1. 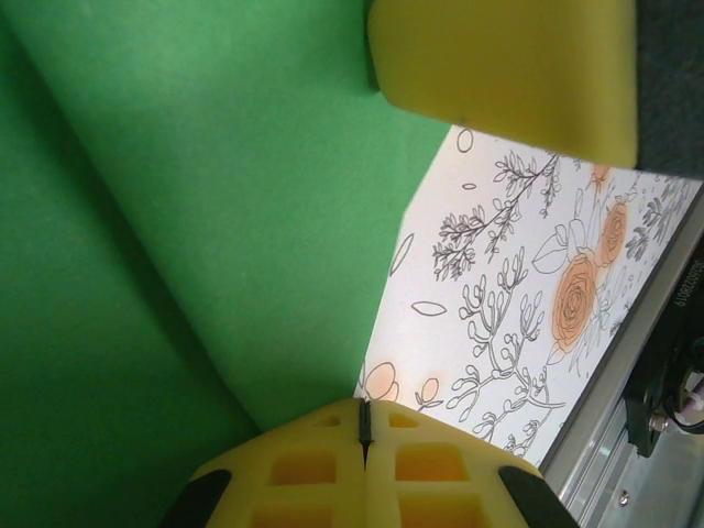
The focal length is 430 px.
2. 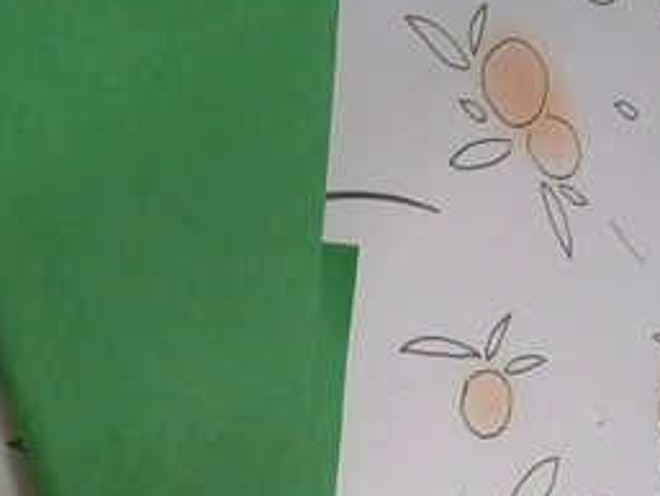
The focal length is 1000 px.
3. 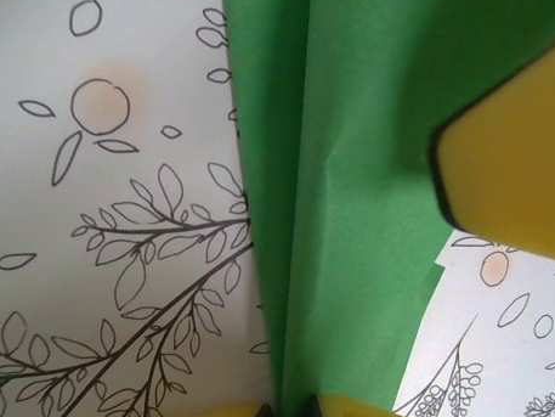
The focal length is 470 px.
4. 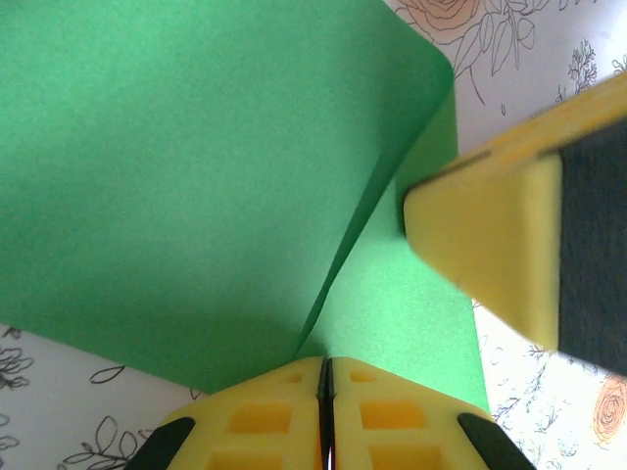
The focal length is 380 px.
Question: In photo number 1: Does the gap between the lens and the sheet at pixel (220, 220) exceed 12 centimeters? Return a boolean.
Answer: False

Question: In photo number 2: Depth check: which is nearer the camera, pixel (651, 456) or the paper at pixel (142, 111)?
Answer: paper at pixel (142, 111)

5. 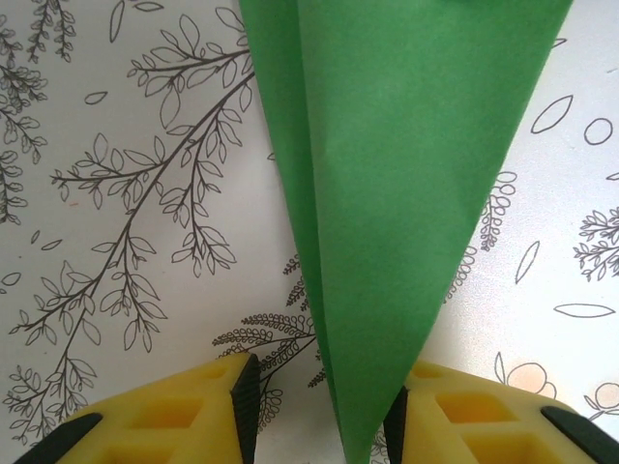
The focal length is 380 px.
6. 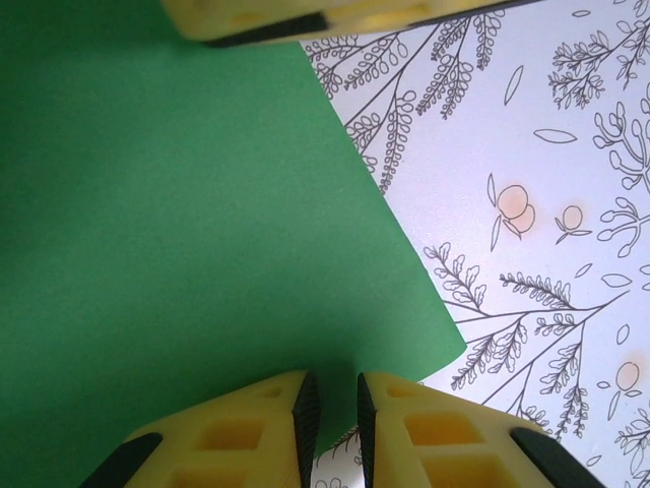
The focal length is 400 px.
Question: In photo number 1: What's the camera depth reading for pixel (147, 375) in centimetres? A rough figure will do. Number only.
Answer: 6

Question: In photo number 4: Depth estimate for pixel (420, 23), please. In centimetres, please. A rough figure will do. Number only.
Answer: 10

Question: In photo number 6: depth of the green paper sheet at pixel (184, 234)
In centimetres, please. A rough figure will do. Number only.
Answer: 8

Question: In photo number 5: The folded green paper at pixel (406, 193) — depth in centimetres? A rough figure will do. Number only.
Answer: 8

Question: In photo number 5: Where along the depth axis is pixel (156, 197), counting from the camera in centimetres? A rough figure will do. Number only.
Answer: 9

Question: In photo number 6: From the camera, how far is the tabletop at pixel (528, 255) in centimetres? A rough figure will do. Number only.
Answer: 11

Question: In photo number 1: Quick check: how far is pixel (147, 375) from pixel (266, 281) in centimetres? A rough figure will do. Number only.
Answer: 2

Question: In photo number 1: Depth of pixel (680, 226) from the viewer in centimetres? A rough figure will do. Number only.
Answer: 26

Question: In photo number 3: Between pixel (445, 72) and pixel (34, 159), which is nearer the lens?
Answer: pixel (34, 159)

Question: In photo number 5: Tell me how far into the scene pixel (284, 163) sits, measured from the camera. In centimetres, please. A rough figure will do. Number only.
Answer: 9

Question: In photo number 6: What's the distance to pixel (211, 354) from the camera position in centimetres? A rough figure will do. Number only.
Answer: 9

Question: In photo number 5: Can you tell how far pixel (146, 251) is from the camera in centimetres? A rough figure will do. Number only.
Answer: 9

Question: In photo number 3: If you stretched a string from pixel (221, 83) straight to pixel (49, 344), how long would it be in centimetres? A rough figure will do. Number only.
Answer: 5

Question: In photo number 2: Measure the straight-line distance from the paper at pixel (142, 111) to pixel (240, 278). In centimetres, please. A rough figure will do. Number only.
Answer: 2

